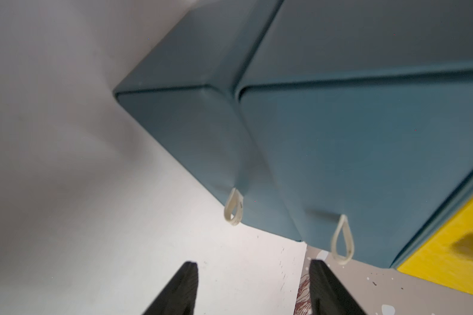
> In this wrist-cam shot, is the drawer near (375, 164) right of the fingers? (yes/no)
Yes.
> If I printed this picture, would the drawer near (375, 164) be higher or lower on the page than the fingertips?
Higher.
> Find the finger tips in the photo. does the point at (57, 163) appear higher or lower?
Higher.
